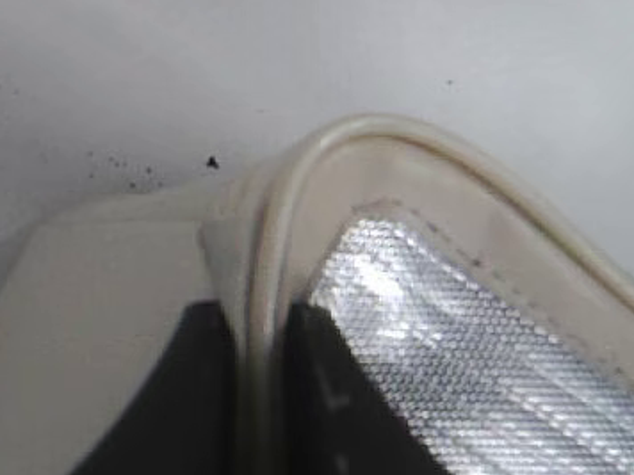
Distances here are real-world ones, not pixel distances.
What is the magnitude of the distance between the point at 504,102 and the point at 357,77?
0.197 feet

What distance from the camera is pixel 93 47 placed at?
0.801ft

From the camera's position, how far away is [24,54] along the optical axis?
0.769 ft

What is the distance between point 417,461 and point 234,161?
18.9 centimetres

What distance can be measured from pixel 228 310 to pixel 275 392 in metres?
0.013

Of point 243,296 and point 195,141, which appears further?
point 195,141

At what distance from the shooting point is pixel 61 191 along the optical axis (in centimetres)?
23.9

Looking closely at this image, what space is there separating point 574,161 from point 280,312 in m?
0.236

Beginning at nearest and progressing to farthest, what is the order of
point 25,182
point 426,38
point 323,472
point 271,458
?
point 323,472 < point 271,458 < point 25,182 < point 426,38

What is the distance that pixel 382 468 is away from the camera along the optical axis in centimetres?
8.2

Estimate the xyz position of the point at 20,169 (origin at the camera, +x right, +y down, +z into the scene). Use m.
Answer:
(-0.081, -0.018, 0.234)

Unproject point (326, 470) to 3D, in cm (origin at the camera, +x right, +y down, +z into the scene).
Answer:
(0.1, 2.1, 8.2)

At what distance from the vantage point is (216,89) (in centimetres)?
26.3

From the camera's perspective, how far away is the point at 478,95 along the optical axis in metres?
0.309

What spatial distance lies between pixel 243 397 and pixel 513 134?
229 millimetres

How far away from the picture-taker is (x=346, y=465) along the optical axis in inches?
3.26

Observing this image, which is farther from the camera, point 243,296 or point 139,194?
point 139,194

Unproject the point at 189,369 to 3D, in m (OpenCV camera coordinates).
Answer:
(-0.014, 0.014, 0.098)

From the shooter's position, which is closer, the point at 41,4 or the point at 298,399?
the point at 298,399

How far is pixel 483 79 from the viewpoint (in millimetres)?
310

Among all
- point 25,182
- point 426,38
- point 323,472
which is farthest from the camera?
point 426,38

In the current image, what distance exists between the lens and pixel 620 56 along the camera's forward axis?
341 millimetres
